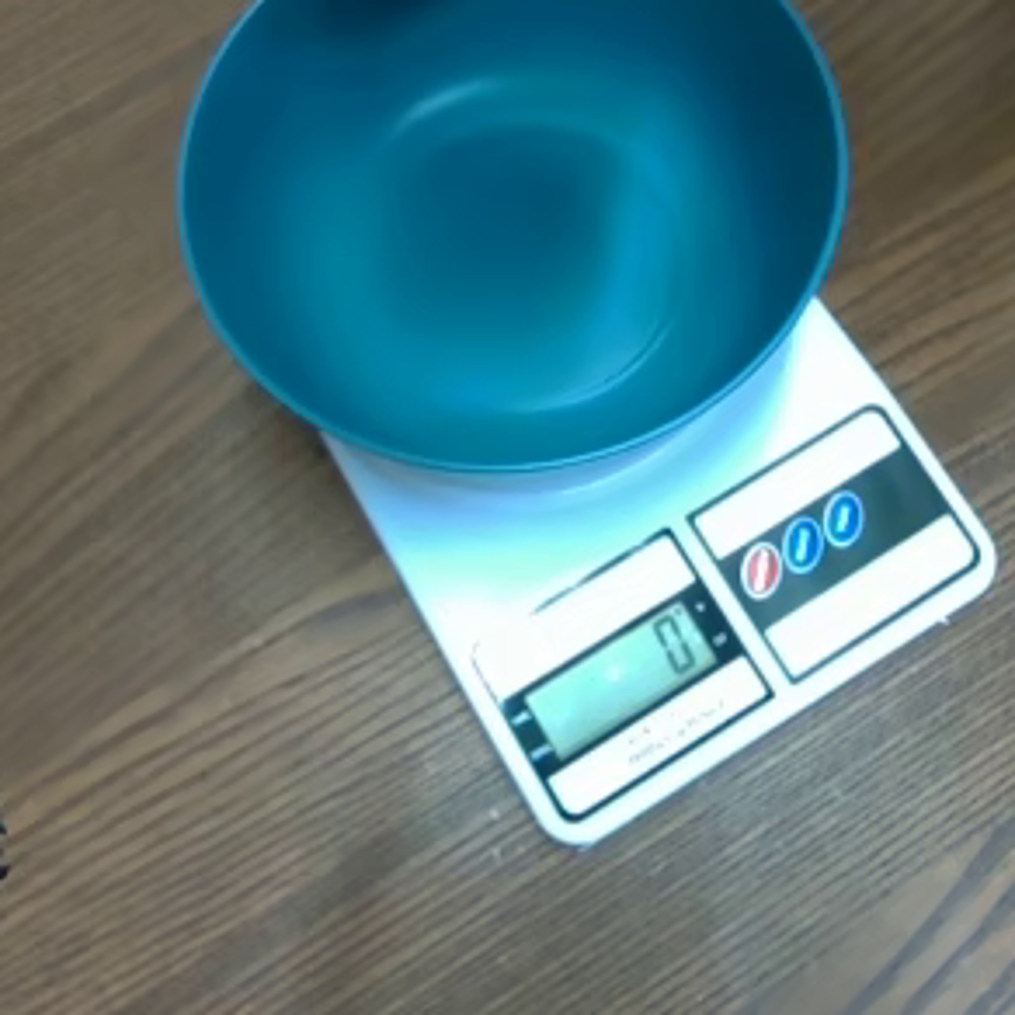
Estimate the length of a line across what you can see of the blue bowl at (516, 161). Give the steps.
Real size ≈ 16.5 cm
Edges: (185, 252), (843, 143)
Size in pixels = √((843 − 185)² + (252 − 143)²) = 667 px
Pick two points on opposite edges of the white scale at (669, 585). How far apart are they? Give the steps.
Real size ≈ 15.1 cm
Edges: (445, 652), (891, 397)
Size in pixels = √((891 − 445)² + (652 − 397)²) = 514 px
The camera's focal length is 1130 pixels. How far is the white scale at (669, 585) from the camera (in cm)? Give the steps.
Depth = focal length × real size / size in pixels = 1130 × 15.1 / 514 = 33.2 cm
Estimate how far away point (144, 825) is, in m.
0.33
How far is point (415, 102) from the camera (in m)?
0.35
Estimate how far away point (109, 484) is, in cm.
36.5
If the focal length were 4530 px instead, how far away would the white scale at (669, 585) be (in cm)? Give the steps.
Depth = focal length × real size / size in pixels = 4530 × 15.1 / 514 = 133.1 cm
